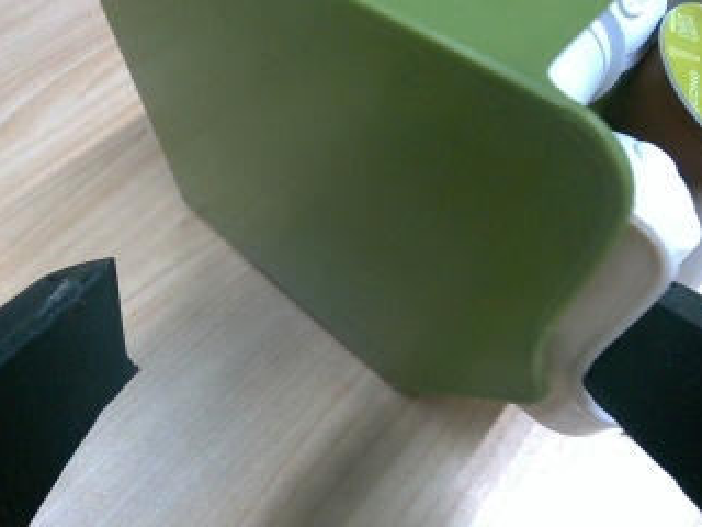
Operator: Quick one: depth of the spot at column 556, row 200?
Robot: It's roughly 6.5 centimeters from the lens.
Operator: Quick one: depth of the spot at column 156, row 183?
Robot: It's roughly 21.0 centimeters from the lens.
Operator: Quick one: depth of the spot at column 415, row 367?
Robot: It's roughly 14.1 centimeters from the lens.
